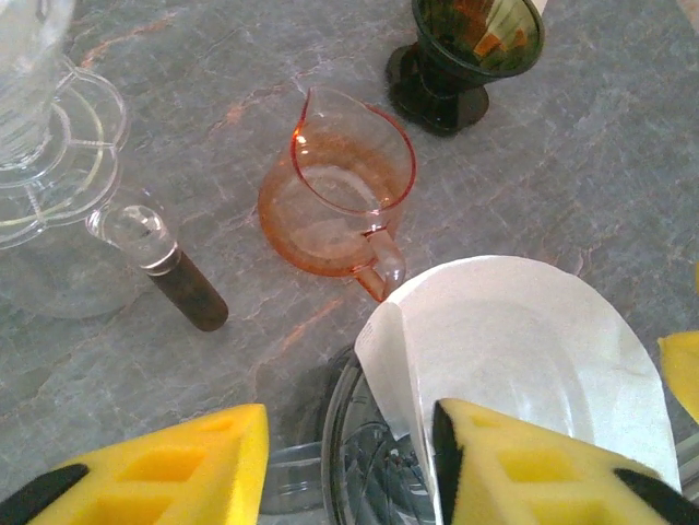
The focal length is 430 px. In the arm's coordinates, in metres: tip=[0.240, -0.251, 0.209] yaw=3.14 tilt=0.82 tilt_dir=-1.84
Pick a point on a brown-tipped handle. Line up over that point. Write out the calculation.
Brown-tipped handle: at (182, 283)
Where the gripper would land: (323, 421)
Error right in the image ≈ -0.053 m
Error up in the image ≈ 0.064 m
Image right, in the arm's axes = (cos(yaw), sin(yaw)) = (cos(3.14), sin(3.14)) = (-1.000, 0.002)
Image up, in the arm's axes = (-sin(yaw), cos(yaw)) = (-0.002, -1.000)
Move = error right · image right + error up · image up = -0.053 · (-1.000, 0.002) + 0.064 · (-0.002, -1.000) = (0.053, -0.064) m
Target = tip + move = (0.240, -0.251) + (0.053, -0.064) = (0.293, -0.315) m
Length of the move = √(0.053² + (-0.064)²) = 0.083 m
Lined up before the move (within 0.02 m)? 0.083 ≥ 0.02, so no
